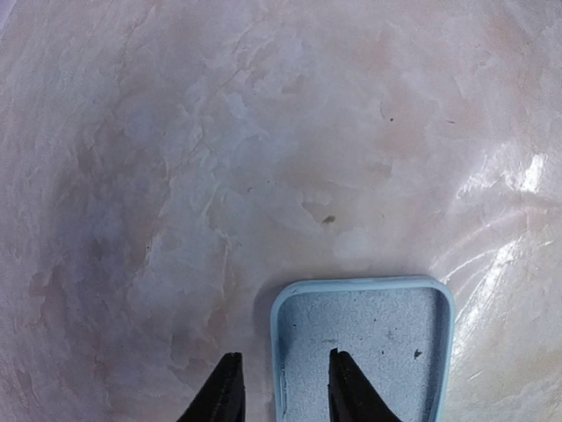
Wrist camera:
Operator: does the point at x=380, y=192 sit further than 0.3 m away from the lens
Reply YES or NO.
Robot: NO
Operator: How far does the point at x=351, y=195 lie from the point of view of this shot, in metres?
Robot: 0.126 m
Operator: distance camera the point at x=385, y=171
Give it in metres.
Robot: 0.123 m
